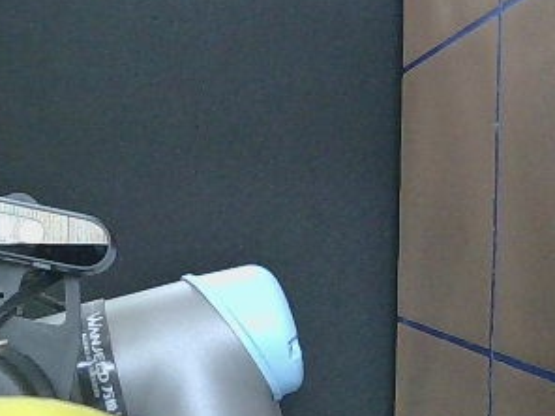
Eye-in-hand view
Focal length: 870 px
Q1. Who is nearer to the camera, the surface at column 120, row 214 or the surface at column 205, row 381?
A1. surface at column 205, row 381

Q2. What's the depth to the surface at column 490, row 308? [meters] Digits only.
A2. 1.04

Q3. I want to know how far the surface at column 544, row 210 is from the surface at column 120, row 214. [meters] Digits only.
A3. 0.70

Q4. Determine whether the surface at column 38, row 182 or the surface at column 544, row 210 is closer to the camera.
A4. surface at column 544, row 210

